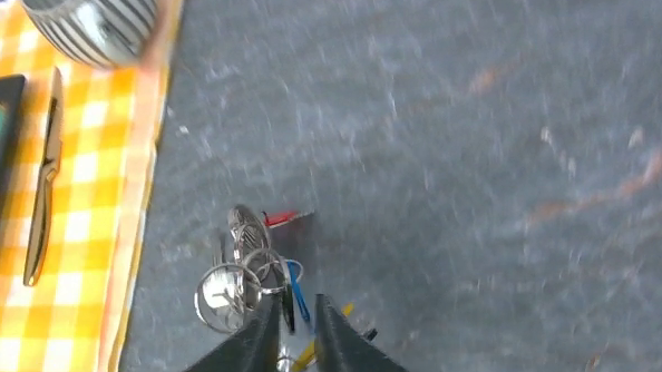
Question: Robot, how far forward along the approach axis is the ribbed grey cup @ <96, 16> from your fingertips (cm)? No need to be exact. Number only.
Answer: 26

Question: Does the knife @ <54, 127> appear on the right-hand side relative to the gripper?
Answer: nope

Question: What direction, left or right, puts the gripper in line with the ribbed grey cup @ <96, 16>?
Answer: left

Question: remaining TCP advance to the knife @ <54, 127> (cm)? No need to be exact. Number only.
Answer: 26

